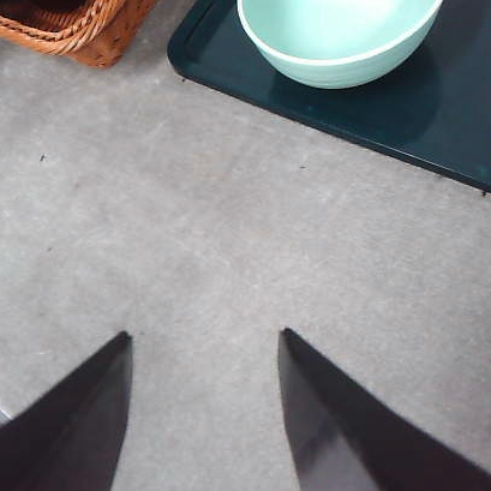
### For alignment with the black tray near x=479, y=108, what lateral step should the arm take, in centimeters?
Right: 16.3 cm

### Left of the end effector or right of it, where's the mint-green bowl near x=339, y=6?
Right

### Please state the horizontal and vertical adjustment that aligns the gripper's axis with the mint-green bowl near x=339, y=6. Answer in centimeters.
Right: 9.3 cm, up: 7.3 cm

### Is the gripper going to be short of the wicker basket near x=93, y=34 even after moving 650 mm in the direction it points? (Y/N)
N

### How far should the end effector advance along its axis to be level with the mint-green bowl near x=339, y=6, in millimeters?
295 mm

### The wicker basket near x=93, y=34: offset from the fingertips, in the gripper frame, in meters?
Left: 0.075 m, up: 0.055 m, forward: 0.285 m

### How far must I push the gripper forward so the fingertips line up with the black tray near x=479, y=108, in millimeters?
219 mm

